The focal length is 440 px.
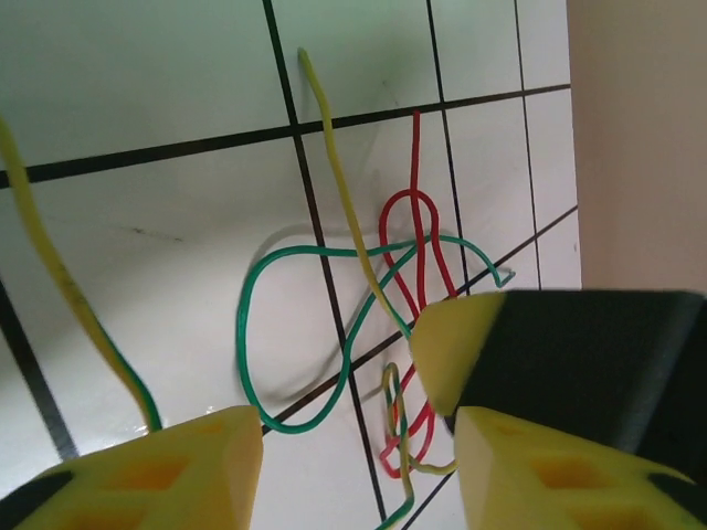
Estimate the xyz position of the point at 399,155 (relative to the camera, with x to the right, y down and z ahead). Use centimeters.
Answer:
(2.2, -5.2, 20.3)

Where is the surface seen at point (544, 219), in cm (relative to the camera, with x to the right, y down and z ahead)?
(14.5, -3.6, 32.7)

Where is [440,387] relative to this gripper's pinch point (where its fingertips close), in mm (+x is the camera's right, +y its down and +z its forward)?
(21, -5, 15)

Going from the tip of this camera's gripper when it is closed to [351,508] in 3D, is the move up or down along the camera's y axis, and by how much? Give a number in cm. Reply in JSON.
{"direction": "down", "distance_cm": 7.3}

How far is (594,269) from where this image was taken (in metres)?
0.439

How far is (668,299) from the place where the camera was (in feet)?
0.273

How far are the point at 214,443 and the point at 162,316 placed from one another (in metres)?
0.066

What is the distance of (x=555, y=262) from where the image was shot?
349mm

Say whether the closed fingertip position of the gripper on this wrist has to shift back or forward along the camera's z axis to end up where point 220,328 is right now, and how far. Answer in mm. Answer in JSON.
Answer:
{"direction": "forward", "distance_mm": 49}

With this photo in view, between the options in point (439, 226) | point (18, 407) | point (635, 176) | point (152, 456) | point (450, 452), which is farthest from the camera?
point (635, 176)

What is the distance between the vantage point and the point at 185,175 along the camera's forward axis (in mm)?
132

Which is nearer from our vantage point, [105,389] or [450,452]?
[105,389]

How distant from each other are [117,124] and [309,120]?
0.069m

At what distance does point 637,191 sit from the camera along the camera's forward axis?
395 millimetres

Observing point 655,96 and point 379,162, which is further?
point 655,96

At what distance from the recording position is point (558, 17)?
32.7 centimetres

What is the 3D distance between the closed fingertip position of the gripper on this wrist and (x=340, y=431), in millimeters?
99

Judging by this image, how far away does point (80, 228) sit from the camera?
113mm

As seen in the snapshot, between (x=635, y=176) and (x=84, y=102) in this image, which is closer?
(x=84, y=102)

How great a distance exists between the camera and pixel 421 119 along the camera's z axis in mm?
213

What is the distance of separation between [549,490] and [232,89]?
0.137 meters

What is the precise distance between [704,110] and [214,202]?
0.401 meters

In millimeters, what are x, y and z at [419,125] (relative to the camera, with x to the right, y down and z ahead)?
(32, -68, 207)

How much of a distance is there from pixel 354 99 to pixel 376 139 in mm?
20

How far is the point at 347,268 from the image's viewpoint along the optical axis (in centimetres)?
18.3

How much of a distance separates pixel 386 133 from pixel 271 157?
6.5cm

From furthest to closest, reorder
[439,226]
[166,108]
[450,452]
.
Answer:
[450,452]
[439,226]
[166,108]
